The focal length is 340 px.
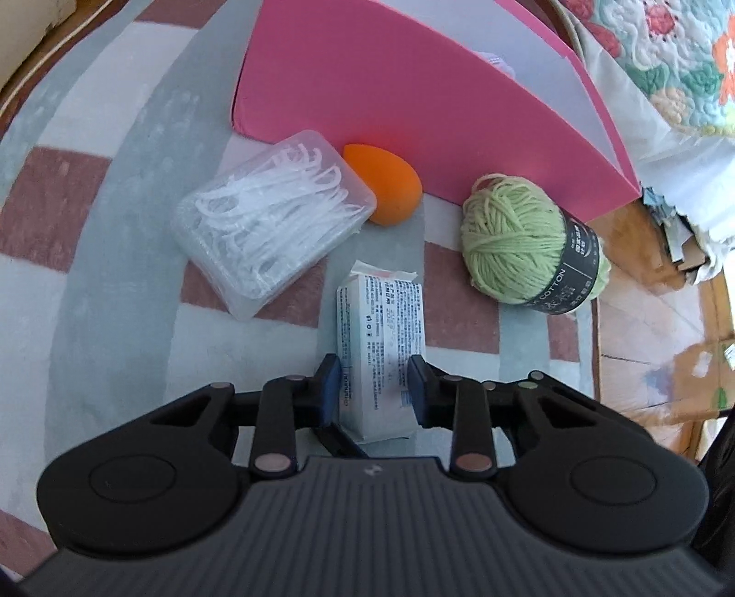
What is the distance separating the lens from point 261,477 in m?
0.056

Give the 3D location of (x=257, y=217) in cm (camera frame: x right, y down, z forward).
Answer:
(-5.1, -2.9, 14.5)

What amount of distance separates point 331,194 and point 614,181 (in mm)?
195

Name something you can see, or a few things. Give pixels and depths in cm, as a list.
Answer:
- pink box (414, 106): 15.7 cm
- white packet (381, 349): 16.0 cm

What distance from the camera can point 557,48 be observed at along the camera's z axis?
266mm

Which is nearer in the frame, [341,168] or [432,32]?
[432,32]

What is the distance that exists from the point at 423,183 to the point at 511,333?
12.6 centimetres

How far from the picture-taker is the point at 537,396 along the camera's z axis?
0.276ft

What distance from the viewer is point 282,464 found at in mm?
60

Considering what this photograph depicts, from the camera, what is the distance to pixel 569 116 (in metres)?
0.272

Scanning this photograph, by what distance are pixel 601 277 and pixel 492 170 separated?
10.8 cm

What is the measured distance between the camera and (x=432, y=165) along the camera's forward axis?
20.3 cm

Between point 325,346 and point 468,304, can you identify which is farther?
point 468,304

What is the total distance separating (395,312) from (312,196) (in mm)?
70

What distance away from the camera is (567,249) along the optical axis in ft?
0.608

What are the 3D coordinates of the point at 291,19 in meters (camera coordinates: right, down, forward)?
(-0.033, -0.109, 0.108)

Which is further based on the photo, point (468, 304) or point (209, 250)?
point (468, 304)

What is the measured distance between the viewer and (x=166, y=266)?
0.472 feet
